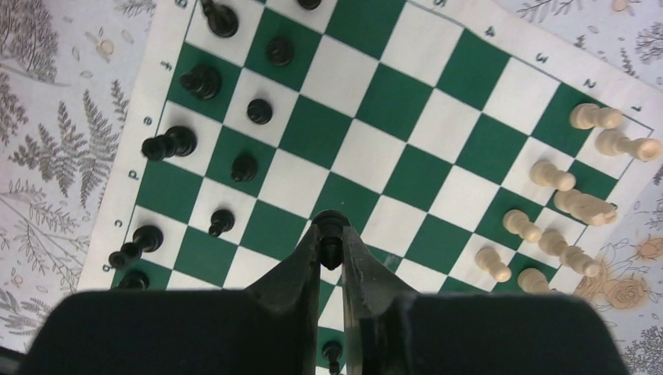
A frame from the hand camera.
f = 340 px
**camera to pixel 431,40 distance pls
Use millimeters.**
201mm

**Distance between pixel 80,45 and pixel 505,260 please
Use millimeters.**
311mm

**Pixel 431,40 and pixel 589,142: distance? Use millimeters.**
127mm

